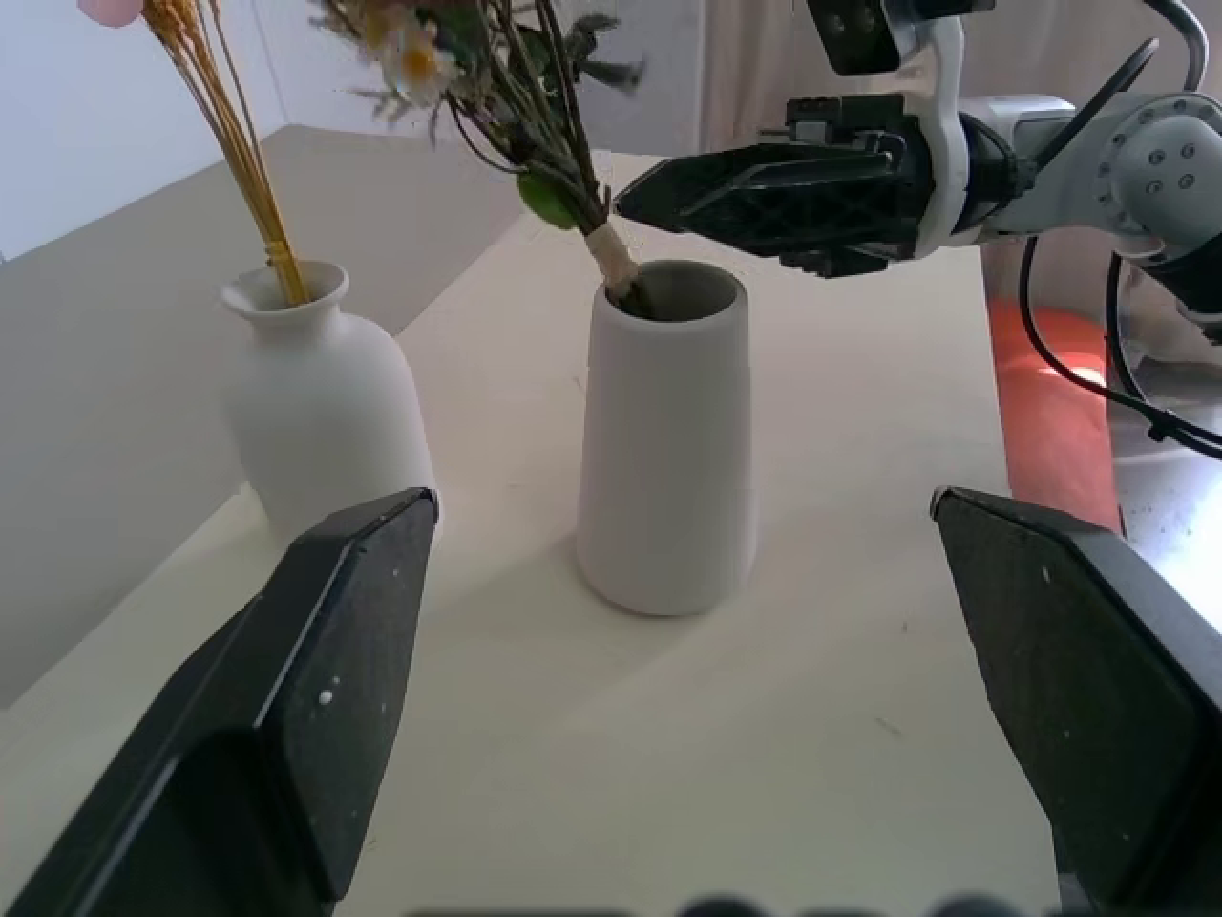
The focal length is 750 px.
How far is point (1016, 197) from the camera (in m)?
0.29
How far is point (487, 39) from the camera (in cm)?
21.7
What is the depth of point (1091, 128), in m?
0.29
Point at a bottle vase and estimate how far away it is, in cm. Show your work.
Pixel: (323, 411)
Edges: (226, 419), (405, 359)
Apparent size = √((405 - 226)² + (419 - 359)²) = 189 px
True size ≈ 7.3 cm
Distance = focal length × true size / apparent size = 750 × 7.3 / 189 = 29.0 cm
